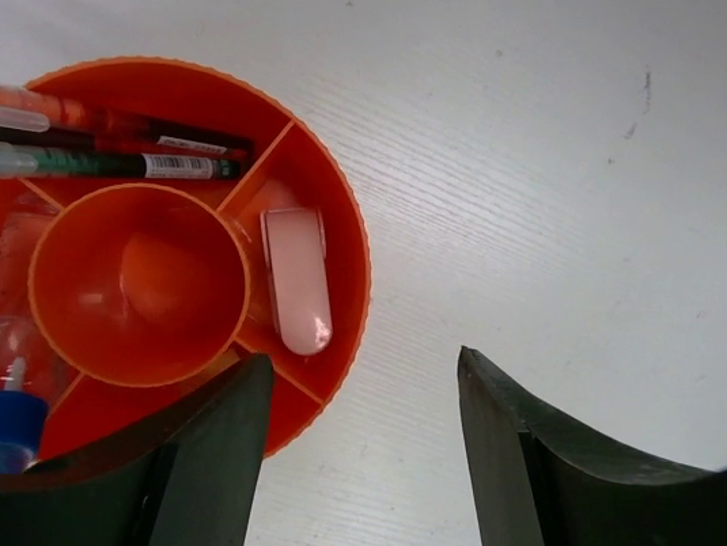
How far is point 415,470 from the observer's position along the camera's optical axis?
0.303 meters

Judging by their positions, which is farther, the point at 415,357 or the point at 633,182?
the point at 633,182

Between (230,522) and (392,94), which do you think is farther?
(392,94)

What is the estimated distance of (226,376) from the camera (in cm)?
12.1

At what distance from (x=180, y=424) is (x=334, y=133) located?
21.8cm

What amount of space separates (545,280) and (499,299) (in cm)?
3.1

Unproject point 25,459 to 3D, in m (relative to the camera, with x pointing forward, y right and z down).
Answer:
(0.162, -0.102, 0.056)

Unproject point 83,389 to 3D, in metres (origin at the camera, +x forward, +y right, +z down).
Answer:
(0.190, -0.098, 0.041)

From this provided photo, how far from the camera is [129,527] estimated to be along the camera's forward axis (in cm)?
6.7

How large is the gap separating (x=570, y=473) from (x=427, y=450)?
252 mm

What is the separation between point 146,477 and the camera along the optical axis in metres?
0.072

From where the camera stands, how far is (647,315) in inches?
12.86

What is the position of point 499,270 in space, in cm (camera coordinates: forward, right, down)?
(30.7, 7.8, -0.1)

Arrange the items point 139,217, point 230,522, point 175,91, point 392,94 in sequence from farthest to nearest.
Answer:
point 392,94 > point 139,217 > point 175,91 > point 230,522

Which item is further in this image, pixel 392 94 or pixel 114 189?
pixel 392 94

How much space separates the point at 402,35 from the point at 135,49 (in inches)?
5.33

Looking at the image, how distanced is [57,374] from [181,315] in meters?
0.080

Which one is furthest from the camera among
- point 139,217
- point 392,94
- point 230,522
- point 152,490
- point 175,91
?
point 392,94

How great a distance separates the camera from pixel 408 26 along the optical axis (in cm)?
29.1

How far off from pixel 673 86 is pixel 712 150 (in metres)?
0.048

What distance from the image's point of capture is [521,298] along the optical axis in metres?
0.310

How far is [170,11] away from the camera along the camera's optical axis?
26.9 cm

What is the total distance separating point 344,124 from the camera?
0.287 metres
